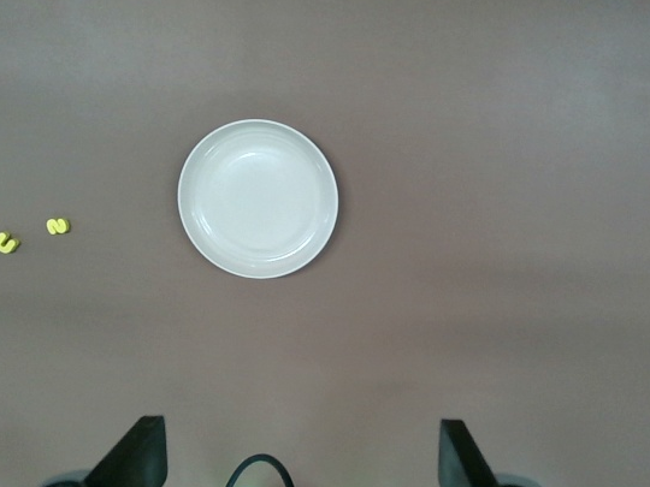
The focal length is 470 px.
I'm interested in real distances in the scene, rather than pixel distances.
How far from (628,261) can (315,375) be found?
461 millimetres

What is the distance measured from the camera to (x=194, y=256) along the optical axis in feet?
2.066

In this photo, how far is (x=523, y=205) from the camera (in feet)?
1.986

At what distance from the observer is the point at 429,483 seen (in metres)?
0.706

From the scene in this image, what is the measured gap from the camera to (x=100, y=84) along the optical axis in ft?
1.910

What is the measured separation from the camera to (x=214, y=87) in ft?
1.903

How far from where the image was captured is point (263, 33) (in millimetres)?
565

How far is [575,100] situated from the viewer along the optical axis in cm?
57.6

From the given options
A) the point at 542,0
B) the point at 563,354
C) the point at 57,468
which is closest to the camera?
the point at 542,0

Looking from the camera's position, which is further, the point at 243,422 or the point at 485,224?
the point at 243,422

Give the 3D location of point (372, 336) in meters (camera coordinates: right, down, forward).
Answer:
(0.067, 0.130, 0.650)

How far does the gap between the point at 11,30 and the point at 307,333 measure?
0.523 m

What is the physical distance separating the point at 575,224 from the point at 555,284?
0.281 feet

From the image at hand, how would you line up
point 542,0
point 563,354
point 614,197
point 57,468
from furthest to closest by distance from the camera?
point 57,468, point 563,354, point 614,197, point 542,0

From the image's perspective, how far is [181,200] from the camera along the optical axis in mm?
587

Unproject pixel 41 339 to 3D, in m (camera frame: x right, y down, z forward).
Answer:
(-0.402, 0.137, 0.662)

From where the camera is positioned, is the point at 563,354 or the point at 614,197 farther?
the point at 563,354

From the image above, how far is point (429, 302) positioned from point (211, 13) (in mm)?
456

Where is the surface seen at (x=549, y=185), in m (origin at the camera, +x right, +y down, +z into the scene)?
(0.292, -0.075, 0.599)

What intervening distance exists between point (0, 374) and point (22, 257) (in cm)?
18.6

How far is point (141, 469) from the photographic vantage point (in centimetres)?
12.9

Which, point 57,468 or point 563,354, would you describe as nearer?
point 563,354

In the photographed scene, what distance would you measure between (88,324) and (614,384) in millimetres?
763
